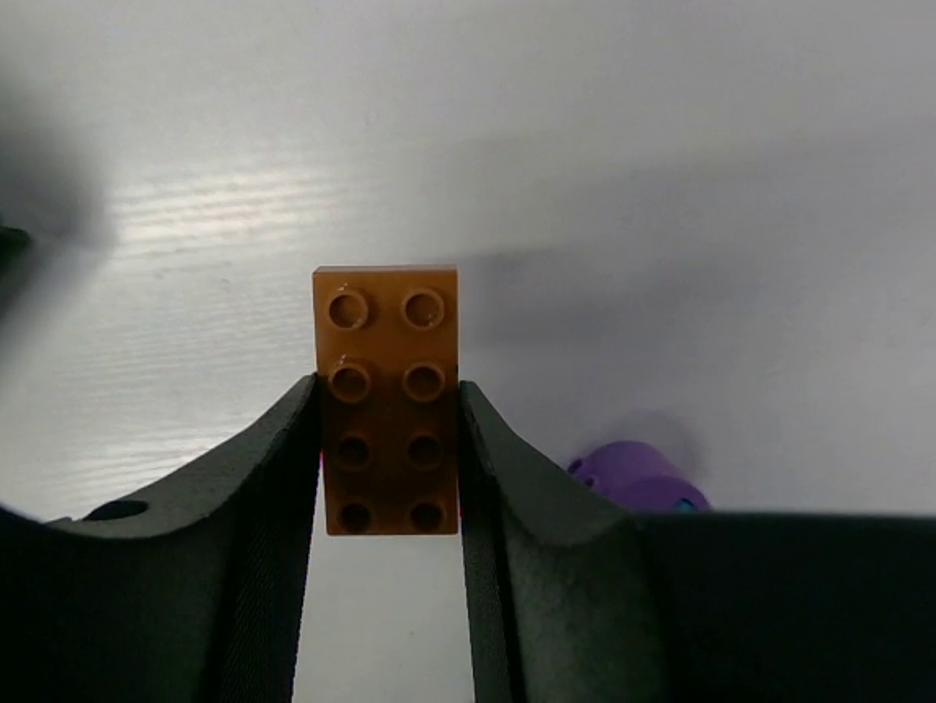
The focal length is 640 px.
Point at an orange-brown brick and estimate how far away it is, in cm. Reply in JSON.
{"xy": [387, 348], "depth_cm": 13.2}
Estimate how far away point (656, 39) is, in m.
0.190
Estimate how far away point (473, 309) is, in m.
0.206
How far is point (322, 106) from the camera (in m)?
0.197
